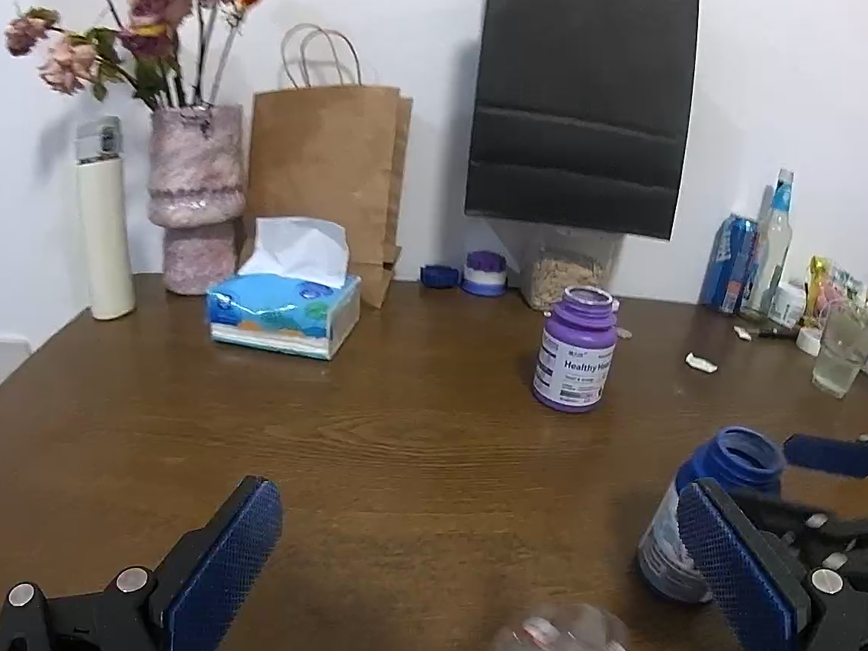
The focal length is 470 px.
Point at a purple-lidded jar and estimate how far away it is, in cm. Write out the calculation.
Pixel: (581, 328)
Endpoints: (542, 340), (611, 357)
Apparent span = √((611 - 542)² + (357 - 340)²) = 71 px
Physical span ≈ 6.1 cm
Depth = focal length × physical span / apparent span = 470 × 6.1 / 71 = 40.4 cm
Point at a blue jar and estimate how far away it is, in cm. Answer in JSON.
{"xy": [741, 459], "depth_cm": 21.0}
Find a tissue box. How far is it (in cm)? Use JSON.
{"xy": [254, 311], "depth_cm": 41.0}
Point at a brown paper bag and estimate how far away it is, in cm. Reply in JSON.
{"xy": [327, 152], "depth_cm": 51.2}
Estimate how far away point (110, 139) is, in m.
0.360
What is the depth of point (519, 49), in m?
0.446
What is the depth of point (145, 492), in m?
0.245
